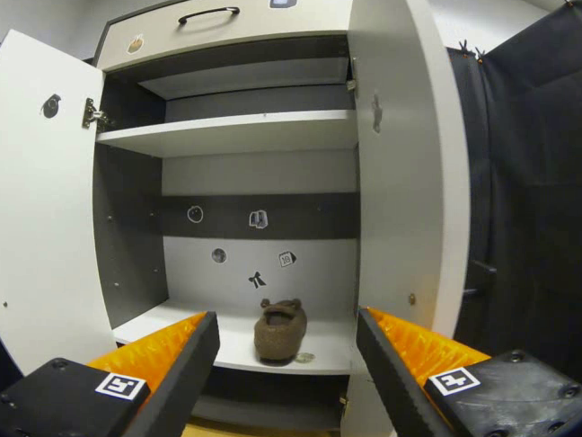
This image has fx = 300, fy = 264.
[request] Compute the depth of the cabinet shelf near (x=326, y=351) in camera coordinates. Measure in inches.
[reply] From the lens, the cabinet shelf near (x=326, y=351) is about 19.4 in away.
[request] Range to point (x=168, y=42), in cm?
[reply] The z-distance from the camera to point (x=168, y=42) is 38.4 cm.
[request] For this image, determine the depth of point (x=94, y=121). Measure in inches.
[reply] Measured from the camera, point (x=94, y=121) is 15.9 in away.
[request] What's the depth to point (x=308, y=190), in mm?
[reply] Point (x=308, y=190) appears at a camera distance of 682 mm.
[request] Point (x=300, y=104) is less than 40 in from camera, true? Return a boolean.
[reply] true
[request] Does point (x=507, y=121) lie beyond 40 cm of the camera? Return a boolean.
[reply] true
